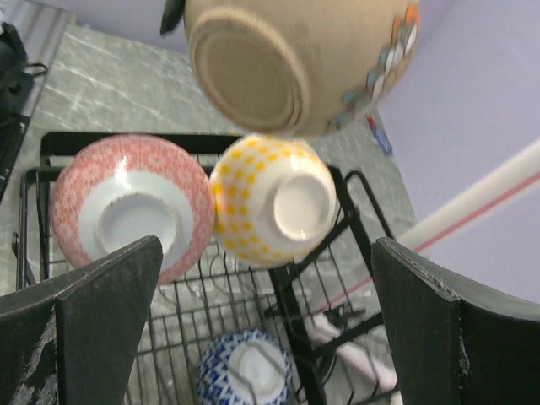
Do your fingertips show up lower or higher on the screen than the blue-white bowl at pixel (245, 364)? higher
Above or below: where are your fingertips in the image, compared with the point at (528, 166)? below
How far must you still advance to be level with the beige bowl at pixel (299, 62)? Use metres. 0.049
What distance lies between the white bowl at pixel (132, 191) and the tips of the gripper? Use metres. 0.113
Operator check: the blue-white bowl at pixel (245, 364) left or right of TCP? left
